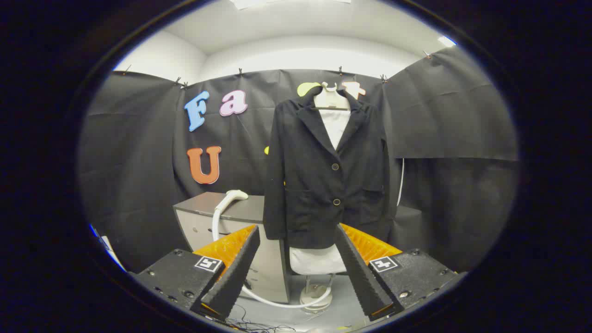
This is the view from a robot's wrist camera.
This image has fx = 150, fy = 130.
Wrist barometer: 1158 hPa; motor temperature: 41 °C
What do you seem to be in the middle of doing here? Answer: I seem to be reaching toward a garment on a stand, perhaps to handle or remove it.
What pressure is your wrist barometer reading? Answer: 1158 hPa
What's the distance to the dark two-button jacket at (x=324, y=184) from the camera position, in inches? Just the number. Answer: 18.4
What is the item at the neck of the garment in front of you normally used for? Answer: Hanging up clothes
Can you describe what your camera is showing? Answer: A black jacket hangs over a white form between my two gripper jaws, with a grey cabinet, black curtains and colourful letters behind it.
